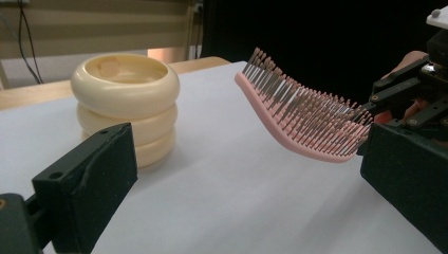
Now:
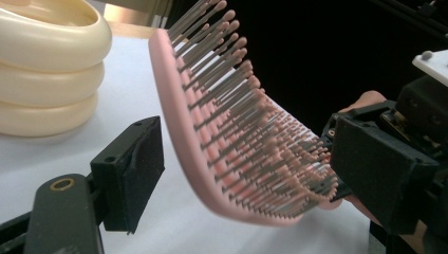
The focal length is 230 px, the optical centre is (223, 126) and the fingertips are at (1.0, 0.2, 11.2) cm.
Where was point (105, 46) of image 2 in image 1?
[176, 89]
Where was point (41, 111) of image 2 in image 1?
[141, 148]
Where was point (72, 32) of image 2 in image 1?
[154, 85]
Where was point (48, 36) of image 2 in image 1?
[138, 92]
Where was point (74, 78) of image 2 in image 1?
[158, 119]
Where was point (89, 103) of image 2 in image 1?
[170, 135]
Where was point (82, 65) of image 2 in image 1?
[162, 107]
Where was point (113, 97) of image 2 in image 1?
[183, 127]
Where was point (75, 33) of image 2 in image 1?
[156, 85]
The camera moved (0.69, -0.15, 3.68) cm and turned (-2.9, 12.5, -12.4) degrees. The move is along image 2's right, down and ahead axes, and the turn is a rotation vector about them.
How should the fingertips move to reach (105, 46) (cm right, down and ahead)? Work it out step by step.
In image 1: (176, 89)
Lens distortion: small, but the parallax is too slight for a reliable depth
Estimated depth ≈ 18.4 cm
Right of the camera ≈ -9.6 cm
Down from the camera ≈ -6.5 cm
From the fingertips = (right, down, depth) - fingertips = (-9.6, -6.5, 18.4) - (1.0, 0.2, 11.2) = (-10.6, -6.7, 7.2) cm
Between the fingers? no
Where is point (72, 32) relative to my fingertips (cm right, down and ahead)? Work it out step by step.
In image 1: (154, 85)
Lens distortion: small
Without the rotation = (154, 85) rotated by (2.9, -12.5, 12.4) degrees = (107, 47)
Disparity in x = 107 - 72 = 35 px
Pixels from centre = 107 - 223 = -116 px
Depth = (focal length · move right - pixels from centre · move ahead) / disparity = (230 · 0.69 - (-116) · 3.68) / 35 = (158.7 - (-426.88)) / 35 = 585.58 / 35 = 16.7 cm
Right of the camera ≈ -11.1 cm
Down from the camera ≈ -7.0 cm
From the fingertips = (right, down, depth) - fingertips = (-11.1, -7.0, 16.7) - (1.0, 0.2, 11.2) = (-12.1, -7.2, 5.5) cm
Between the fingers? no
